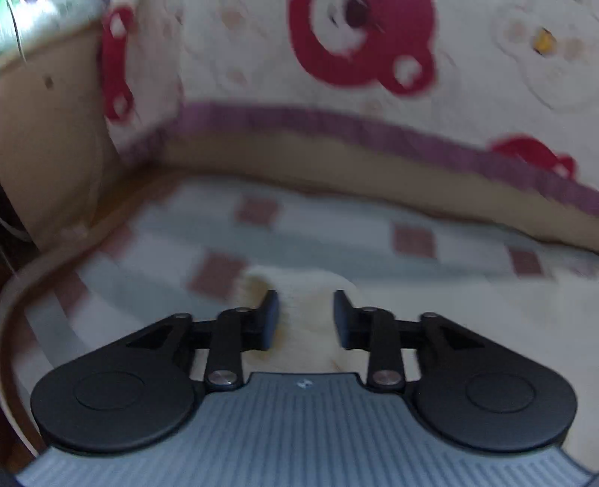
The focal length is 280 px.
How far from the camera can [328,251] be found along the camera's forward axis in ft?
1.194

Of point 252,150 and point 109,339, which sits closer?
point 109,339

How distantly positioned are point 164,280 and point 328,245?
0.221 metres

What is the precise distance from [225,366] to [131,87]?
528 mm

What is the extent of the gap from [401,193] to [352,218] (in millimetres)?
87

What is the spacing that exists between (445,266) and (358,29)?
0.331 metres

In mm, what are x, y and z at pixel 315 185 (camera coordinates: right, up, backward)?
(19, 85, -456)

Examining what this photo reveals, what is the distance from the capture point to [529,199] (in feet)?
1.077

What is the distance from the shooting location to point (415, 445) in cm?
3.9

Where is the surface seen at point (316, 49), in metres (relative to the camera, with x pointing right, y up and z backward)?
(0.016, 0.245, -0.305)

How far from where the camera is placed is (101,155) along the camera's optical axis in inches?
18.06

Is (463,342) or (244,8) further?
(244,8)

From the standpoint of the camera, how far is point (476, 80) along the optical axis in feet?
0.862

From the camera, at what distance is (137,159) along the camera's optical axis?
513mm

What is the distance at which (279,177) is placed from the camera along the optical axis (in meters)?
0.467

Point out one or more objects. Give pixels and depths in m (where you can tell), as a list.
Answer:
- checked bedsheet (225, 225): 0.397 m
- white garment (300, 300)
- bed (337, 165): 0.415 m

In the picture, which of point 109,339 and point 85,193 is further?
point 85,193

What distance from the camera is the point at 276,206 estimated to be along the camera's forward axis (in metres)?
0.425
